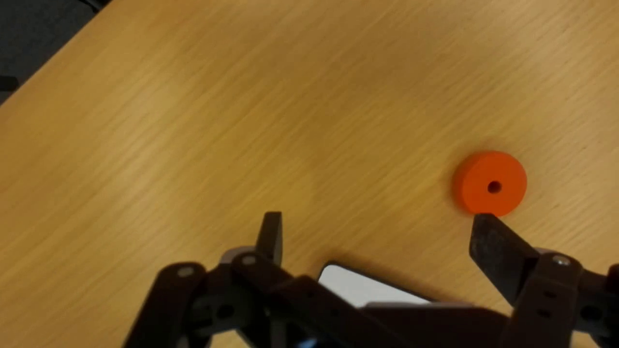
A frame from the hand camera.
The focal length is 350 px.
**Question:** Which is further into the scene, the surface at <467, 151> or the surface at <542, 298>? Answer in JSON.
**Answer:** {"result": "surface at <467, 151>"}

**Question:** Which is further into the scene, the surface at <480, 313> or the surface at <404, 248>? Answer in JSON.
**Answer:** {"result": "surface at <404, 248>"}

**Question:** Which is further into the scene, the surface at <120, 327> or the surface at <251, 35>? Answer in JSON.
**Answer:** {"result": "surface at <120, 327>"}

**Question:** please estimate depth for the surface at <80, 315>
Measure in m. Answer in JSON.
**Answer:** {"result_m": 0.216}

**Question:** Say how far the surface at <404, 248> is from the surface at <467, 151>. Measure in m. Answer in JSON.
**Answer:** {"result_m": 0.066}

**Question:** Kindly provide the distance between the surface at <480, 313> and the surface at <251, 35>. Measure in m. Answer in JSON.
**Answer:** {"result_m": 0.160}

